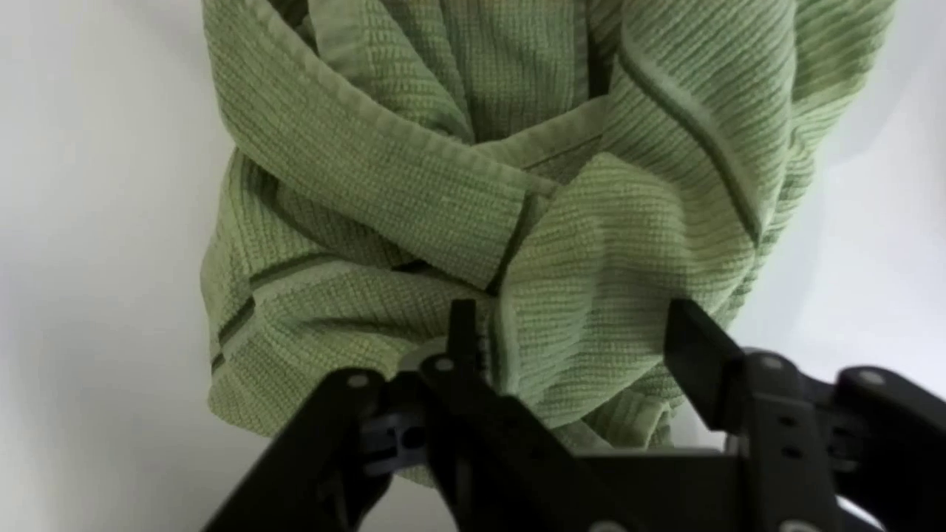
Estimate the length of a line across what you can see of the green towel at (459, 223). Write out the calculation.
True size ≈ 19.2 cm
Edge pixels: (217, 223), (786, 223)
Size in the image = 786 - 217 = 569 px
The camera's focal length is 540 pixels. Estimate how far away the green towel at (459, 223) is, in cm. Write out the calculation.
Depth = focal length * true size / size in the image = 540 * 19.2 / 569 = 18.2 cm
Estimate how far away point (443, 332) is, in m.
0.17
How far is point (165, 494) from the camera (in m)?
0.26
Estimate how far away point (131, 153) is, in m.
0.21
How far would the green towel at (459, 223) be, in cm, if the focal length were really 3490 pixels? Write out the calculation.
Depth = focal length * true size / size in the image = 3490 * 19.2 / 569 = 117.8 cm
